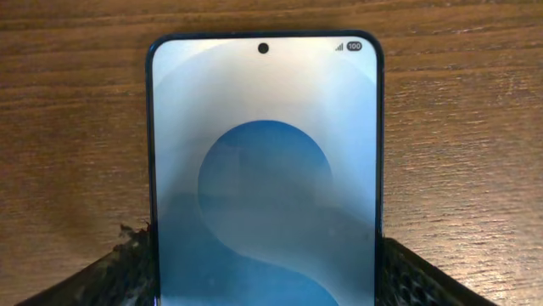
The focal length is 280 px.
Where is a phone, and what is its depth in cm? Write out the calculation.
Pixel: (265, 99)
Edge pixels: (149, 168), (382, 168)
Size in pixels = 382 - 149 = 233 px
Real size ≈ 7.6 cm
Depth = focal length × real size / size in pixels = 280 × 7.6 / 233 = 9.1 cm
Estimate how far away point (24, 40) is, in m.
0.10
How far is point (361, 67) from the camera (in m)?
0.09
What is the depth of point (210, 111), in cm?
8.8
